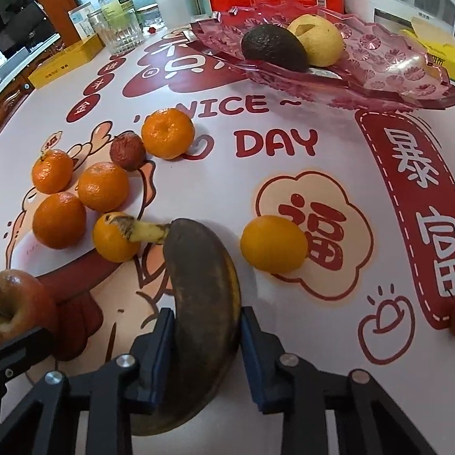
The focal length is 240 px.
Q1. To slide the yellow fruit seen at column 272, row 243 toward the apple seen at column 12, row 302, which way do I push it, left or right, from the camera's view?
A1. left

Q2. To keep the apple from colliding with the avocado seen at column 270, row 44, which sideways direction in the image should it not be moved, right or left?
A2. right

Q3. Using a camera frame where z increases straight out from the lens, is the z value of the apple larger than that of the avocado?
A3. no

